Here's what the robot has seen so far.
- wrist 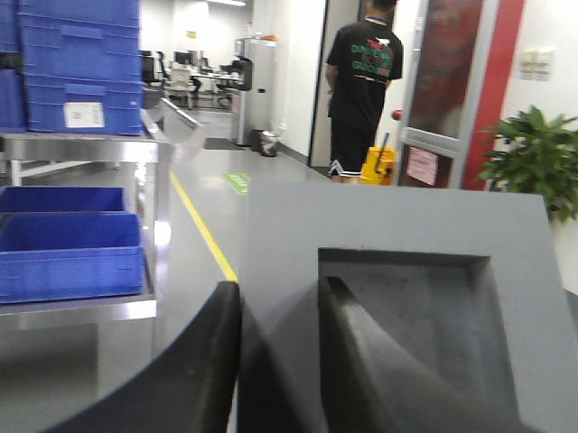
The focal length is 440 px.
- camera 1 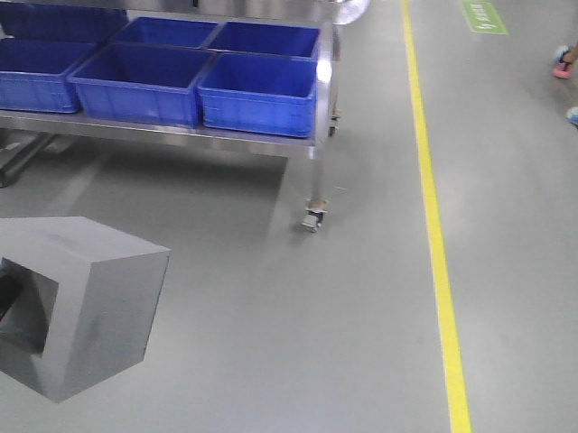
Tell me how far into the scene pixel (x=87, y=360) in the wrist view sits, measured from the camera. ~1.68m
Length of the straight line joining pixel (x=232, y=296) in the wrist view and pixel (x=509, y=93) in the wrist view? ~3.10m
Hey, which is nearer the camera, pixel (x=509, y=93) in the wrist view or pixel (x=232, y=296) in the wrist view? pixel (x=232, y=296) in the wrist view
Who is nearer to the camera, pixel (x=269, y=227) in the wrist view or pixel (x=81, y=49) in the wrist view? pixel (x=269, y=227) in the wrist view
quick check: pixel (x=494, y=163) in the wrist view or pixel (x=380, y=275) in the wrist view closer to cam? pixel (x=380, y=275) in the wrist view
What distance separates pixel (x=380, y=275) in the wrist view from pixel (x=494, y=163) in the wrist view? ~2.63m
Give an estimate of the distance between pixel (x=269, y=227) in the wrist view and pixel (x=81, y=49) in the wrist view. ~1.32m
